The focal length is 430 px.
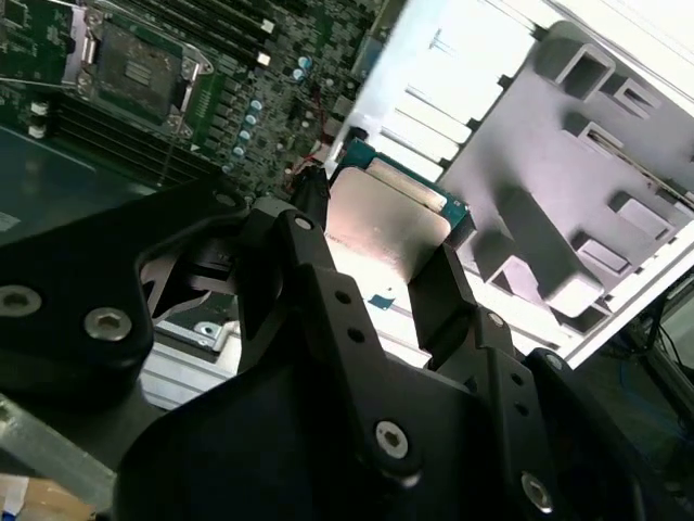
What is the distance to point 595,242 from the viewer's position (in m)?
0.391

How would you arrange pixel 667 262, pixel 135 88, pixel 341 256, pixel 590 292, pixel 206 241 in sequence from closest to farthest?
pixel 206 241 < pixel 341 256 < pixel 590 292 < pixel 135 88 < pixel 667 262

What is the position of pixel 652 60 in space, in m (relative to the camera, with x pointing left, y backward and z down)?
(-0.233, -0.323, -0.149)

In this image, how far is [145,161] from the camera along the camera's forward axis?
0.365 m

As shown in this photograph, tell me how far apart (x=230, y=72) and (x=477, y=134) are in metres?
0.204

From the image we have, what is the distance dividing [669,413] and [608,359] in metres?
0.457

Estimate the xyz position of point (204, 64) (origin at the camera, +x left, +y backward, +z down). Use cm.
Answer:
(10.7, -32.3, -14.6)

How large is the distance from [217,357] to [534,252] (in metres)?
0.235

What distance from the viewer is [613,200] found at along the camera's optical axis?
380 millimetres

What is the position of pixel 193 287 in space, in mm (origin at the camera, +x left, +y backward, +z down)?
(37, -105, 7)

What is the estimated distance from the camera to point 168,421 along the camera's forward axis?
0.061 metres

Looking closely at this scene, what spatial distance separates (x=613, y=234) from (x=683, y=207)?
5.8cm

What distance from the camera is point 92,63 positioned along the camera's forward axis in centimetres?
32.4

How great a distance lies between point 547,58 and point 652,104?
8.6cm

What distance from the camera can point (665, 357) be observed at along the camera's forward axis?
3.886 ft

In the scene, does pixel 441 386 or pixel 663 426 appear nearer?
pixel 441 386

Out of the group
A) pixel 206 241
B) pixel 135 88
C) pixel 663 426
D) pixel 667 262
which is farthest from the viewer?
pixel 663 426

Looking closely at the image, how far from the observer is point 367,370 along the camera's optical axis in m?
0.074

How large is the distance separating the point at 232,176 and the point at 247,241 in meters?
0.282

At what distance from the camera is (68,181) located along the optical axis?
1.112 ft

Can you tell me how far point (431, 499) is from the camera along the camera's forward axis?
2.55 inches

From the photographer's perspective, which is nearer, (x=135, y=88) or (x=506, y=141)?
(x=135, y=88)

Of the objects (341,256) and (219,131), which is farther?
(219,131)
